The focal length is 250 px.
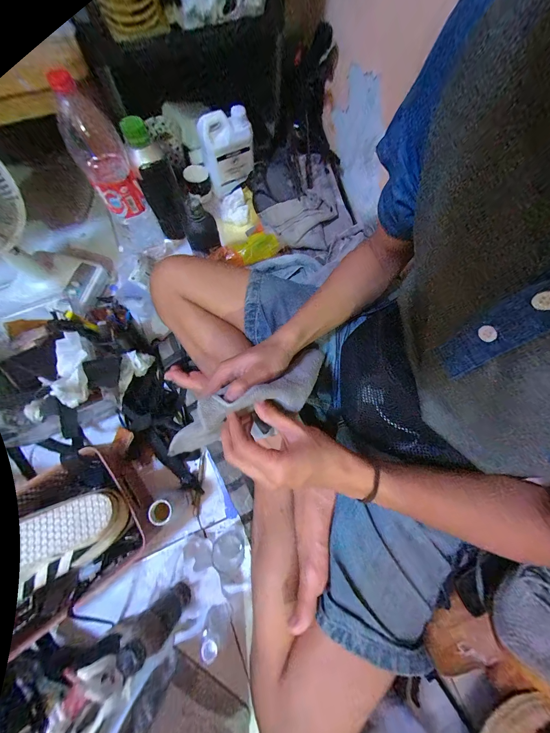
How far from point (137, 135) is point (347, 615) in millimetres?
815

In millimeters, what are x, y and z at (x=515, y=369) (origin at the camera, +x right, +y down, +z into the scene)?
(159, 2, 167)

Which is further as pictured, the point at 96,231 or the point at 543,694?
the point at 96,231

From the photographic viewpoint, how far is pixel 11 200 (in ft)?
1.442

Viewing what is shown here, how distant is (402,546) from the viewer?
1.124ft

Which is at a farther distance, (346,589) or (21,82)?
(21,82)

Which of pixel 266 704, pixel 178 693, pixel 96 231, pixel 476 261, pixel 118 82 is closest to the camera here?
pixel 476 261

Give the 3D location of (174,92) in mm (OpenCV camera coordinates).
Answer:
(-230, -625, 579)

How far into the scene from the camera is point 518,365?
0.542 ft

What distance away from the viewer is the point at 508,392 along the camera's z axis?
0.180m

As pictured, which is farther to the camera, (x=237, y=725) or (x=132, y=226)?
(x=132, y=226)

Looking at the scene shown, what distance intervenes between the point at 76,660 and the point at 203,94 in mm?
1155

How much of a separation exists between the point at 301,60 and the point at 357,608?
1131 mm

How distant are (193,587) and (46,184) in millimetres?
865

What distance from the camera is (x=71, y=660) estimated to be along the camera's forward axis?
365 mm

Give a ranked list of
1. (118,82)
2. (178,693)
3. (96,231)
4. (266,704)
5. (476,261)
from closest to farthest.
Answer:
(476,261), (266,704), (178,693), (118,82), (96,231)

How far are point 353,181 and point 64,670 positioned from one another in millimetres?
1083

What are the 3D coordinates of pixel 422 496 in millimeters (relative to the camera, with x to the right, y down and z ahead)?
(160, 141, 275)

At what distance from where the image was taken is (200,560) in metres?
0.436

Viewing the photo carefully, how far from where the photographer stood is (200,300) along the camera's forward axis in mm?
424

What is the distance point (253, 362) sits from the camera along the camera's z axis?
29.3cm

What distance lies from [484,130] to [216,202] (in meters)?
0.633

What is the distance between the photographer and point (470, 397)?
0.214m
